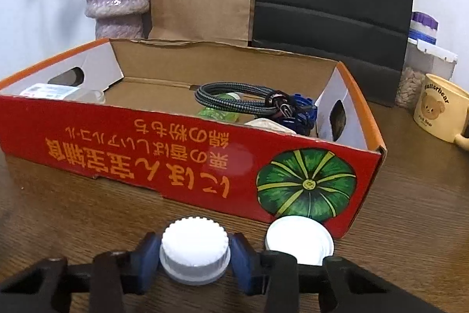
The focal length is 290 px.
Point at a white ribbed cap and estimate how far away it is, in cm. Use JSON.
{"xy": [195, 254], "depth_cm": 13.4}
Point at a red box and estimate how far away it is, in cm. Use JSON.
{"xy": [147, 138], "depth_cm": 17.6}
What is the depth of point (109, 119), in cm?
17.6
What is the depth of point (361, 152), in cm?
13.4
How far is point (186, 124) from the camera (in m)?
0.160
